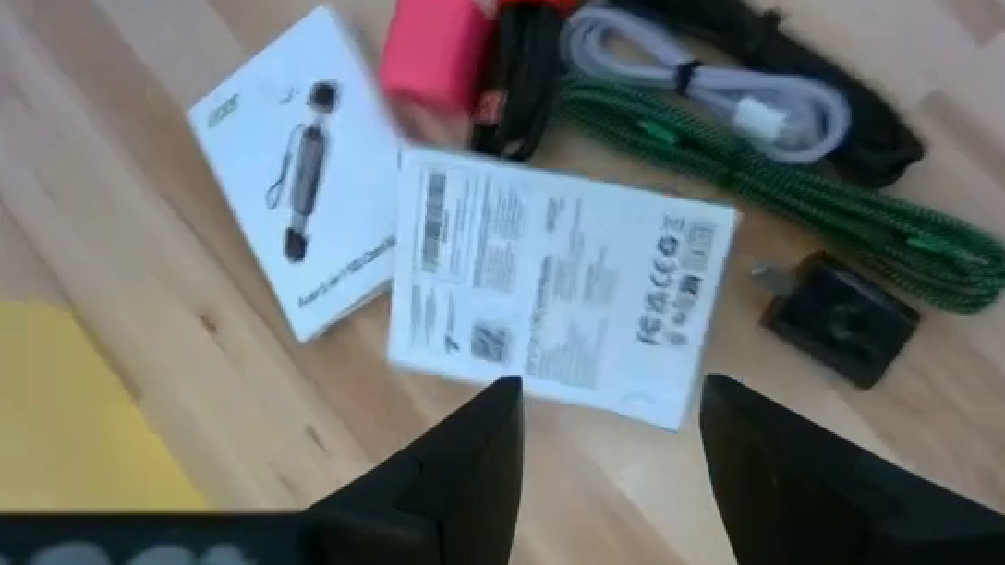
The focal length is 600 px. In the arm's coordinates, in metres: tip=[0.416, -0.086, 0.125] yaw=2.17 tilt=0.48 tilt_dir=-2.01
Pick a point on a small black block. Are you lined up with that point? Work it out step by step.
Small black block: pixel (841, 318)
Spot straight below the gripper: (669, 372)
Gap right in the picture ~ 0.055 m
Gap up in the picture ~ 0.018 m
Picture right, in the arm's axes = (cos(yaw), sin(yaw)) = (cos(2.17), sin(2.17)) = (-0.564, 0.826)
Picture up, in the arm's axes = (-sin(yaw), cos(yaw)) = (-0.826, -0.564)
Move = gap right * picture right + gap up * picture up = 0.055 * (-0.564, 0.826) + 0.018 * (-0.826, -0.564) = (-0.046, 0.035) m
Target = tip + move = (0.416, -0.086) + (-0.046, 0.035) = (0.370, -0.051) m
Distance to move = sqrt((-0.046)**2 + 0.035**2) = 0.058 m
Lined up (within 0.02 m)? 0.058 >= 0.02, so no
